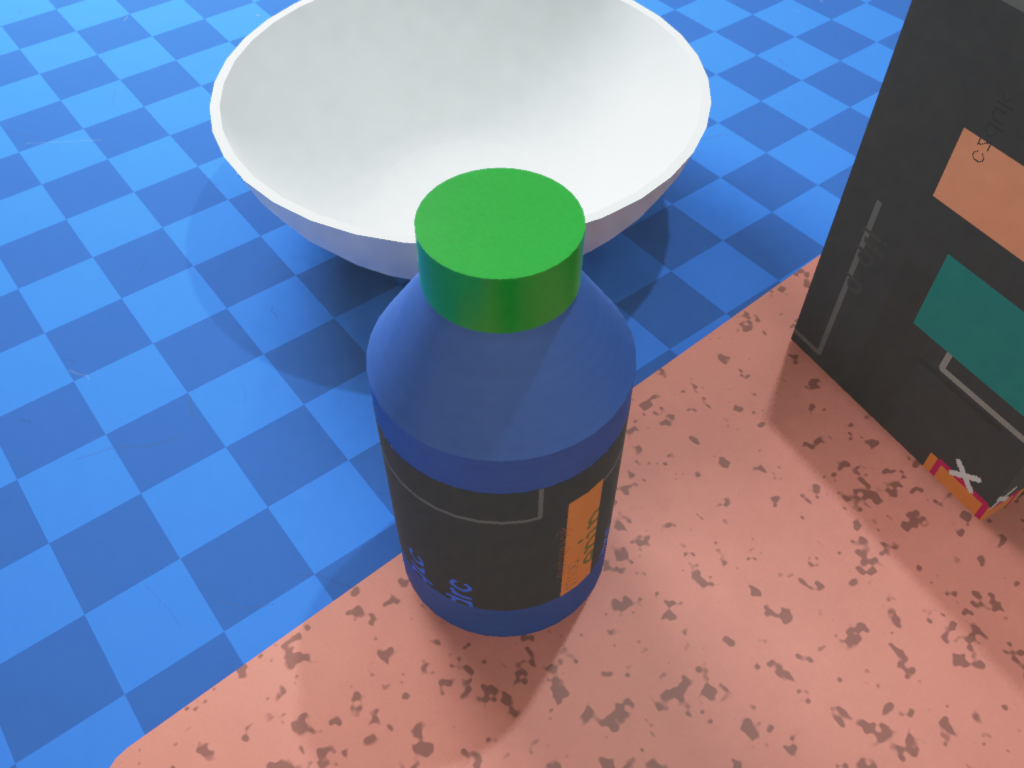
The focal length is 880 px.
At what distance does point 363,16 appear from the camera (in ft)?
1.126

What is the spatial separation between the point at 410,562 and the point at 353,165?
7.01 inches

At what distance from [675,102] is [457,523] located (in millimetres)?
192

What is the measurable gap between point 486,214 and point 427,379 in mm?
32

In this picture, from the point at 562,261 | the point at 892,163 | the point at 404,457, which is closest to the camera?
the point at 562,261

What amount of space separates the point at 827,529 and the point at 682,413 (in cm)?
5.3

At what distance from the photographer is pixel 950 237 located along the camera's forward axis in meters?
0.216

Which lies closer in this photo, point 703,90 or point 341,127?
point 703,90

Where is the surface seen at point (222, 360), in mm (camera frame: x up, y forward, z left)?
(8, 283, 92)

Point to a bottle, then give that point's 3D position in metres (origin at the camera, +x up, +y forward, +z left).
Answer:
(501, 404), at (-0.004, 0.160, 0.002)

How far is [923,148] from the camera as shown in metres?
0.213

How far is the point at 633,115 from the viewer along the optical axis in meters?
0.329

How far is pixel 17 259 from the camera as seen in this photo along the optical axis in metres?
0.313

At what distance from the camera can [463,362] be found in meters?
0.159

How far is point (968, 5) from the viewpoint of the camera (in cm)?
18.9

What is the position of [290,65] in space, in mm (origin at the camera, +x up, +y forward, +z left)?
(118, 327, 82)

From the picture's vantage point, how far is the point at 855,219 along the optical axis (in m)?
0.241

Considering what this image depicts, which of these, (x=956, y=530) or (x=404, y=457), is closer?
(x=404, y=457)
